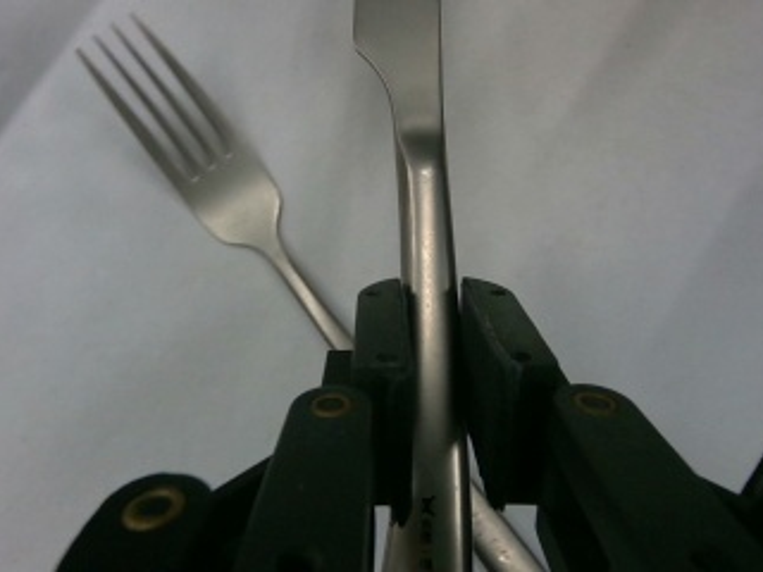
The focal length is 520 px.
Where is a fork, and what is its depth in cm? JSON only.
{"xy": [211, 165], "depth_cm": 14.8}
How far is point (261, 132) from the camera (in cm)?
15.1
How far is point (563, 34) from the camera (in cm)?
15.6
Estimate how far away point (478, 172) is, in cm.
15.3
